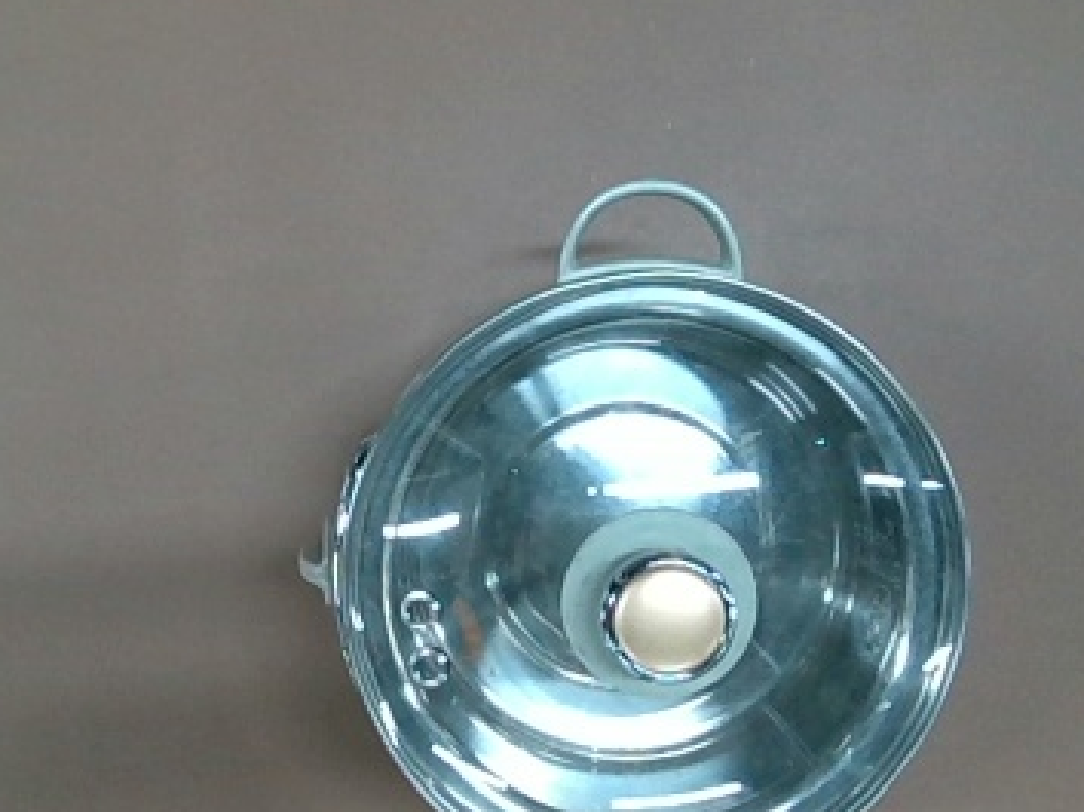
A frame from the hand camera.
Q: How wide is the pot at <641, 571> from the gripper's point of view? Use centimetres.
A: 24.9cm
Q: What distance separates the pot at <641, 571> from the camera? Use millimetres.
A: 416mm
